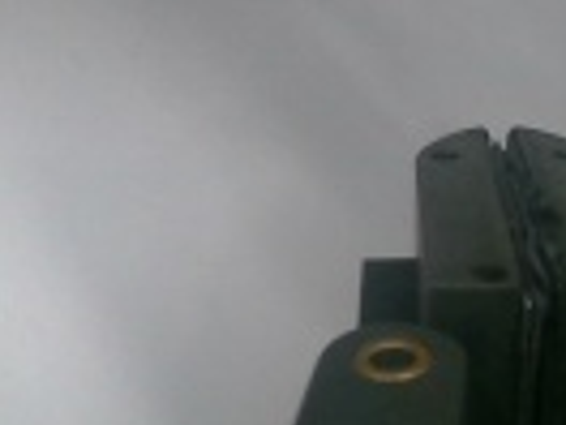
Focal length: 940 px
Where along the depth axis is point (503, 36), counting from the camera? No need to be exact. 14 cm
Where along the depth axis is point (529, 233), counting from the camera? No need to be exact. 8 cm
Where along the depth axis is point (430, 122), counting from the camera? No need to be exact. 13 cm
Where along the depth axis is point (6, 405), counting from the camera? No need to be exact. 11 cm
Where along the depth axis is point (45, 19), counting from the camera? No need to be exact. 14 cm
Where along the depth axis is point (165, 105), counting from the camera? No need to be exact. 13 cm
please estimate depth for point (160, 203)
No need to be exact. 13 cm
